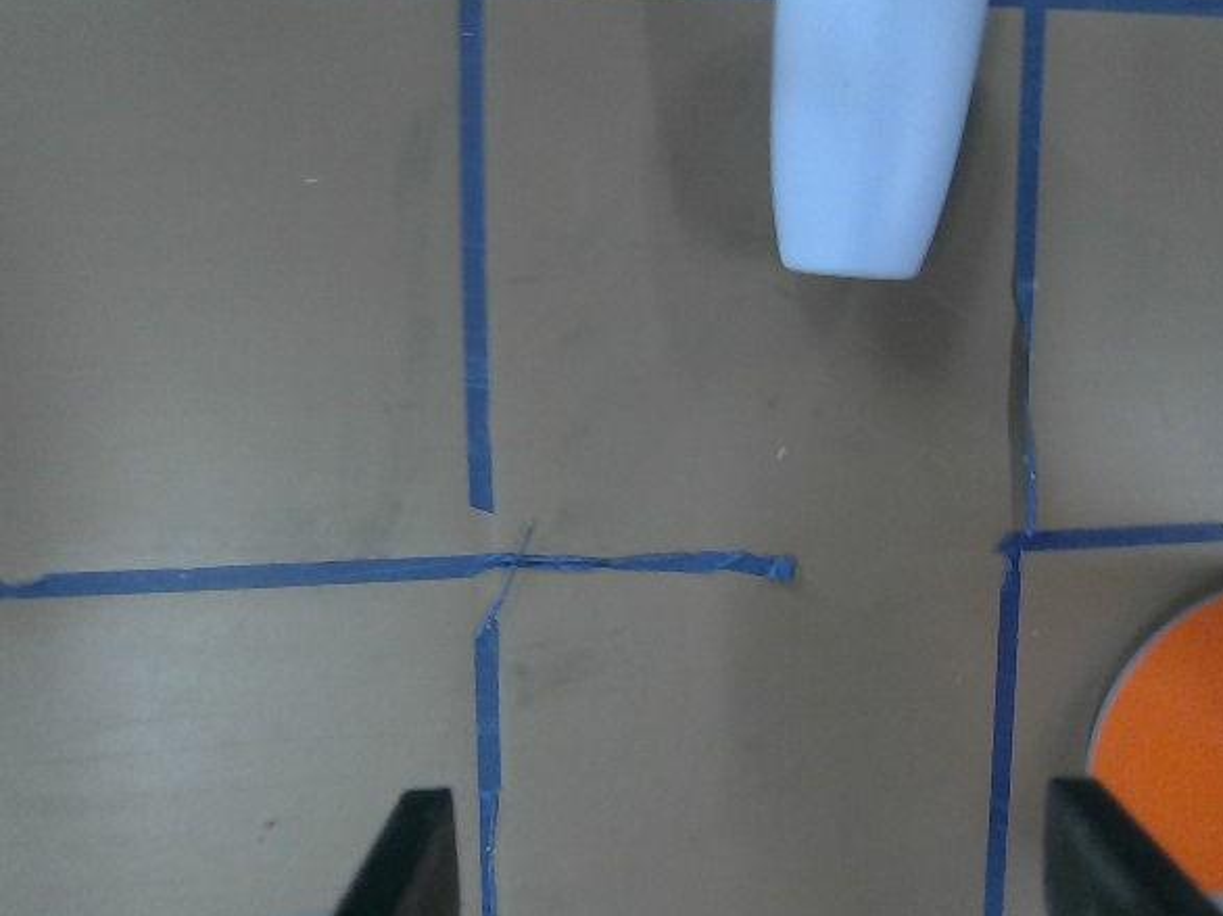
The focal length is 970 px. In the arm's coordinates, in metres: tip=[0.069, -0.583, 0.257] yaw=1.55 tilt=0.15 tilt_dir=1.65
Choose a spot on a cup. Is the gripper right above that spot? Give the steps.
Cup: pixel (879, 36)
Spot straight below the gripper: (618, 541)
Offset right in the image ≈ 0.090 m
Offset up in the image ≈ 0.186 m
Image right, in the arm's axes = (cos(yaw), sin(yaw)) = (cos(1.55), sin(1.55)) = (0.021, 1.000)
Image up, in the arm's axes = (-sin(yaw), cos(yaw)) = (-1.000, 0.021)
Move = offset right × image right + offset up × image up = 0.090 × (0.021, 1.000) + 0.186 × (-1.000, 0.021) = (-0.184, 0.094) m
Target = tip + move = (0.069, -0.583) + (-0.184, 0.094) = (-0.115, -0.489) m
Length of the move = √((-0.184)² + 0.094²) = 0.207 m
Lined up (within 0.02 m)? 0.207 ≥ 0.02, so no
